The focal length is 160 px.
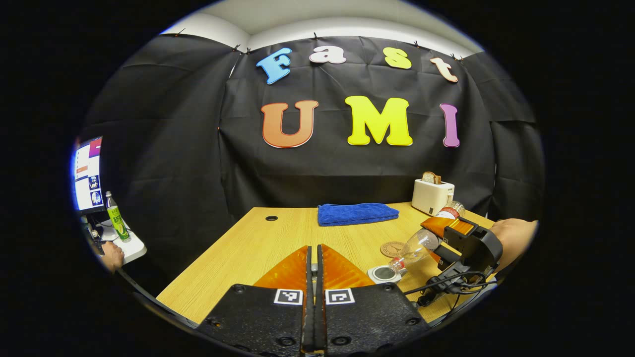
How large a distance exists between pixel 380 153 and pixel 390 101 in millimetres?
332

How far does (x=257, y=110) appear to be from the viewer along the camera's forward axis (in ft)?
2.466

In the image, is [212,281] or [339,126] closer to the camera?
[212,281]

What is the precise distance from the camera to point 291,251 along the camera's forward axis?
15.40 inches

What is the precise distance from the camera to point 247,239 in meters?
0.438

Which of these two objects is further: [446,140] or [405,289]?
[446,140]

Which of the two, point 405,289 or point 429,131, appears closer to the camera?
point 405,289

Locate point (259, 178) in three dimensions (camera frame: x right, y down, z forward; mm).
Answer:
(-291, -15, 776)

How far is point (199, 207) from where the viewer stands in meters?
0.613

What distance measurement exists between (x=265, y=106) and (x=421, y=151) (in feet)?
2.876

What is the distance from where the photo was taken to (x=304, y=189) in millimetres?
767

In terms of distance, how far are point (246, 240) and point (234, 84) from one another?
0.987 meters

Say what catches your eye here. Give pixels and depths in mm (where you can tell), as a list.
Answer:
- teapot [385,273]: 232 mm
- monitor [88,173]
- tilted bottle [419,245]
- round coaster [392,249]: 375 mm
- folded blue towel [357,214]: 594 mm
- white toaster [432,196]: 542 mm

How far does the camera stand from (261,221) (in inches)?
23.21

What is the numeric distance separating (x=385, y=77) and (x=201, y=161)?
1103 mm

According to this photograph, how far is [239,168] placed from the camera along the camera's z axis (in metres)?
0.781

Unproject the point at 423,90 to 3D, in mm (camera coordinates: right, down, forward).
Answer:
(623, -592, 609)

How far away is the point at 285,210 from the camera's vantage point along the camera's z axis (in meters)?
0.721
